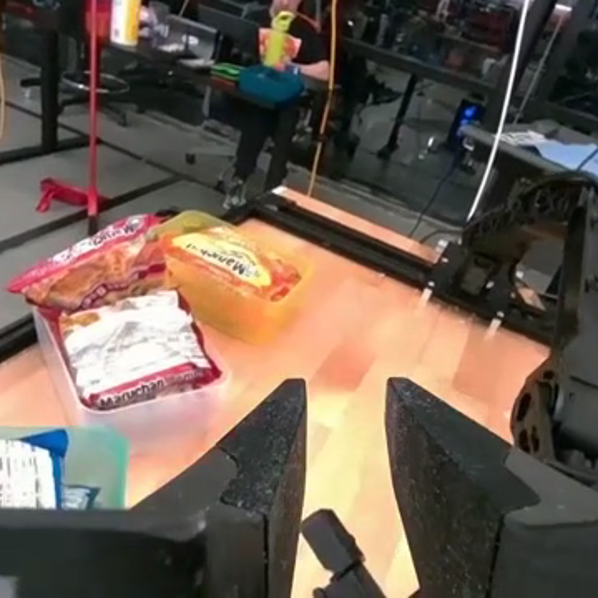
- nearer the camera, the yellow plastic bin at (249, 316) or the packet at (110, 268): The packet
- the packet at (110, 268) grasp width: 59 millimetres
- the packet at (110, 268) estimated length: 116 millimetres
